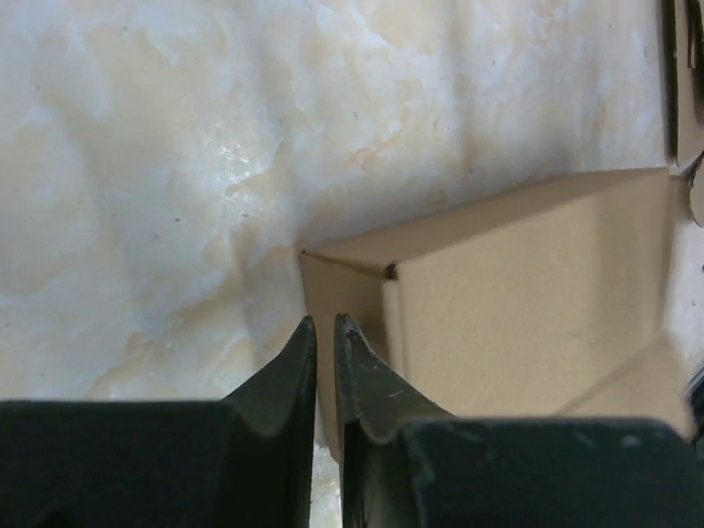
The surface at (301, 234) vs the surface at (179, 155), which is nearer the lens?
the surface at (179, 155)

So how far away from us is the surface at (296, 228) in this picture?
0.173 m

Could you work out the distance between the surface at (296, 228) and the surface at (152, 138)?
0.058 m

